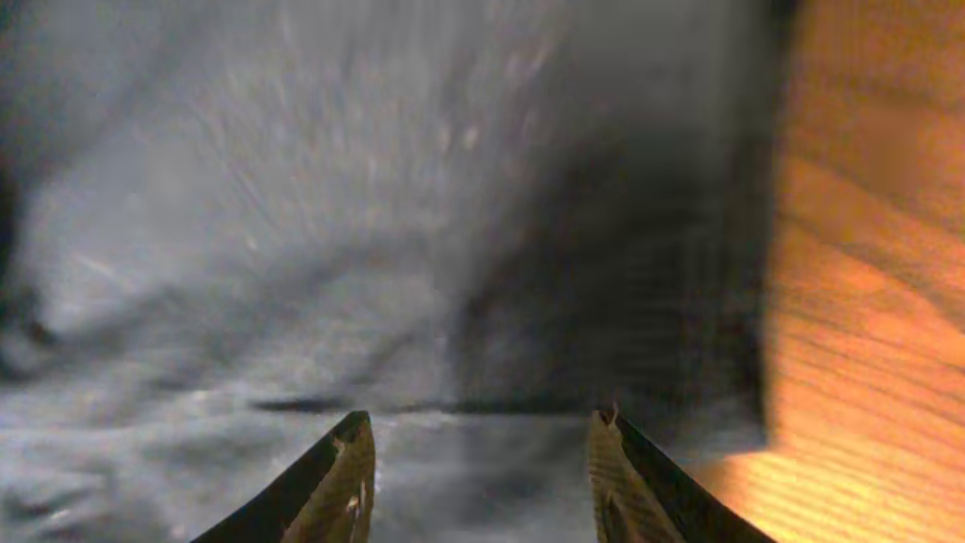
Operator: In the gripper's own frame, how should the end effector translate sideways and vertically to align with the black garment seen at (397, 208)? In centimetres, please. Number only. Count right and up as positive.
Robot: (-2.2, 3.1)
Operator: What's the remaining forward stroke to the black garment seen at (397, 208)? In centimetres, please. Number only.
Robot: 5.6
